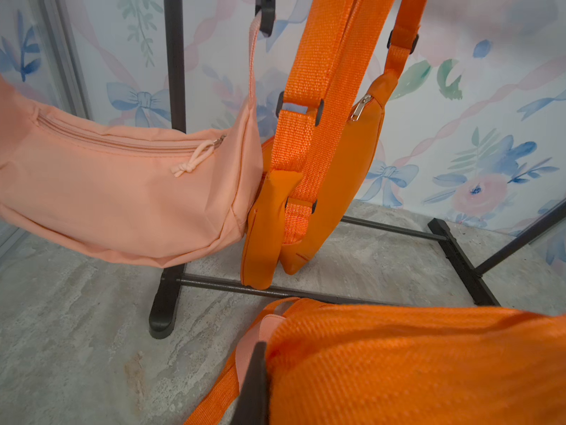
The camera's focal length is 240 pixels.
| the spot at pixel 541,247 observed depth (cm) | 72.5 |
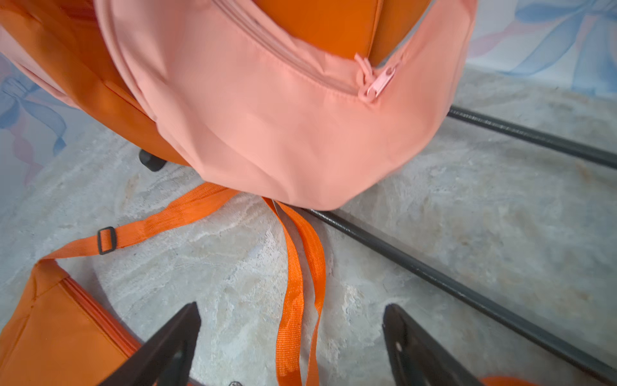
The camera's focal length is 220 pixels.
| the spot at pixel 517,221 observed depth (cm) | 23.2 |
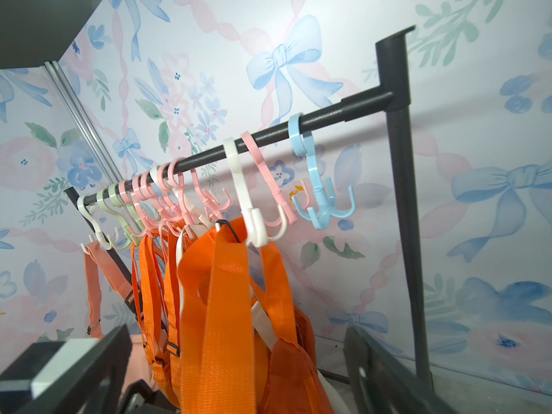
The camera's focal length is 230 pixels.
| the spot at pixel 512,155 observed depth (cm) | 36.1 |
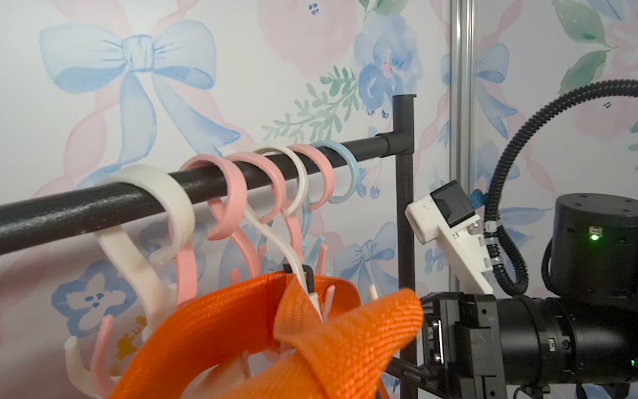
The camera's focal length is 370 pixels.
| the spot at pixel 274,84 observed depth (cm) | 43.6 |
